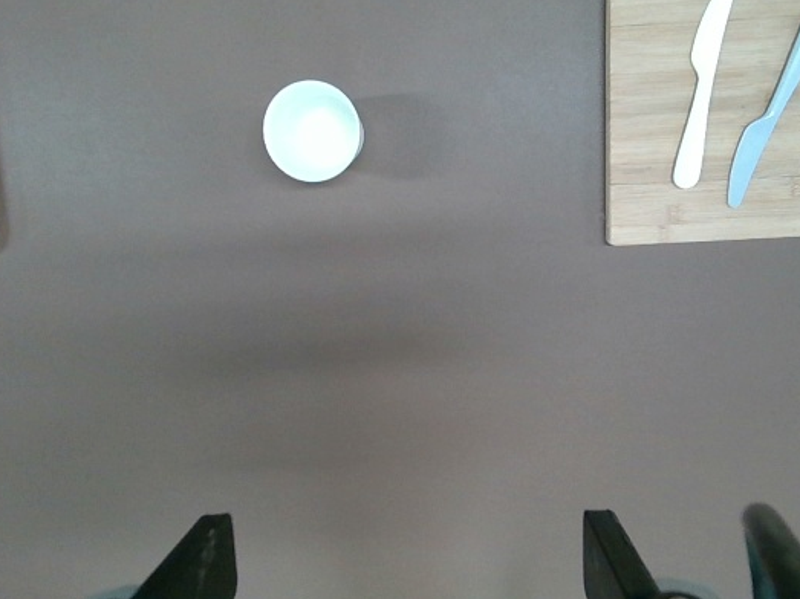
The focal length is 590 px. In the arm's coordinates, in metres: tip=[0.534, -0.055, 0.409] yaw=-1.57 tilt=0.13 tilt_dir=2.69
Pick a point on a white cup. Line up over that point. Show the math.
White cup: at (312, 126)
Spot straight below the gripper: (456, 266)
Offset right in the picture ~ -0.110 m
Offset up in the picture ~ 0.126 m
Picture right, in the arm's axes = (cos(yaw), sin(yaw)) = (cos(-1.57), sin(-1.57)) = (0.001, -1.000)
Picture up, in the arm's axes = (-sin(yaw), cos(yaw)) = (1.000, 0.001)
Move = offset right * picture right + offset up * picture up = -0.110 * (0.001, -1.000) + 0.126 * (1.000, 0.001) = (0.126, 0.110) m
Goal = tip + move = (0.534, -0.055) + (0.126, 0.110) = (0.660, 0.055) m
Length of the move = sqrt(0.126**2 + 0.110**2) = 0.167 m
Lined up to begin with (within 0.02 m)? 0.167 >= 0.02, so no
